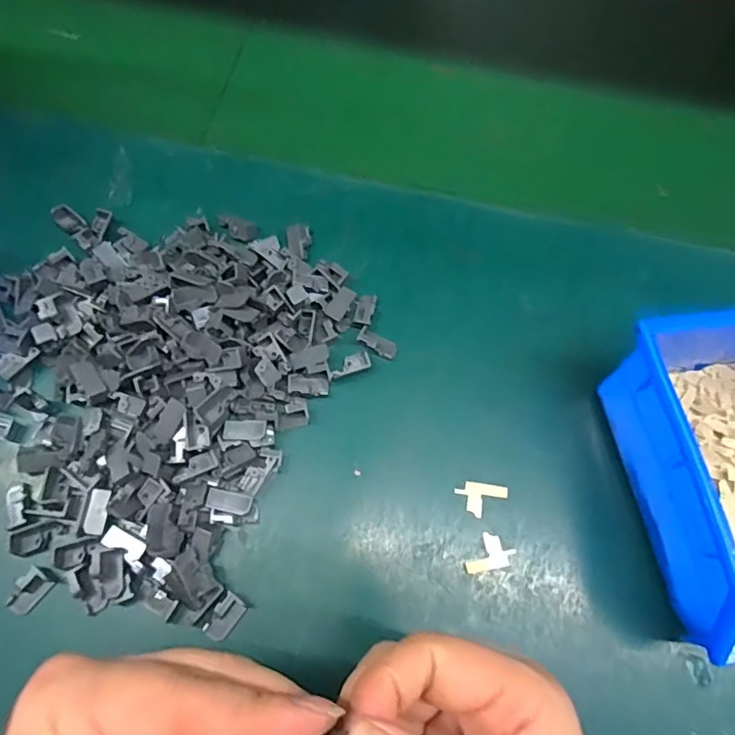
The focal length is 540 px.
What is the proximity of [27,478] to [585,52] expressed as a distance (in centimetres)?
95.5

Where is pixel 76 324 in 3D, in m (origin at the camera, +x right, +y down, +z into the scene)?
(-0.155, -0.023, 0.285)

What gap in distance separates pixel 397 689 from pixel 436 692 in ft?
0.044

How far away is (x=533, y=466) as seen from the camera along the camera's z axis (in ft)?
0.905

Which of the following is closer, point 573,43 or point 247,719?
point 247,719

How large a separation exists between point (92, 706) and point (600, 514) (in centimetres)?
22.8

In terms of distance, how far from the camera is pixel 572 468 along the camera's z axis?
0.894 ft

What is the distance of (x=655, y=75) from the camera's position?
857mm

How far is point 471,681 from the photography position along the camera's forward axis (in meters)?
0.161

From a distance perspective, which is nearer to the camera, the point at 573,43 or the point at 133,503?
the point at 133,503

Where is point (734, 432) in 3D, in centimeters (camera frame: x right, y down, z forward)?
(18.5, 3.3, 27.0)

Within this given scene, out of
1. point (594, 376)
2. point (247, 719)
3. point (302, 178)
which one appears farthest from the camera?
point (302, 178)

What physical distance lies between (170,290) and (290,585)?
0.163m

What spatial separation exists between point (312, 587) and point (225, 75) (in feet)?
1.158

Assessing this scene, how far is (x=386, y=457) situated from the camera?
11.01 inches

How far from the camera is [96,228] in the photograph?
31.2 cm

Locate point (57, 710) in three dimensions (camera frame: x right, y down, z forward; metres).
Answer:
(-0.081, 0.089, 0.139)

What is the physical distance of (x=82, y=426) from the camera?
0.883 feet

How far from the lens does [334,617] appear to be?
0.253 metres

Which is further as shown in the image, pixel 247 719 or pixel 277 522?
pixel 277 522

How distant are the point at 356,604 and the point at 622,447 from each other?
154 mm

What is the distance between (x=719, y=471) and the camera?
0.261 m

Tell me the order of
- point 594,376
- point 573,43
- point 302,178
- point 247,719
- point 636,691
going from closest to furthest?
1. point 247,719
2. point 636,691
3. point 594,376
4. point 302,178
5. point 573,43
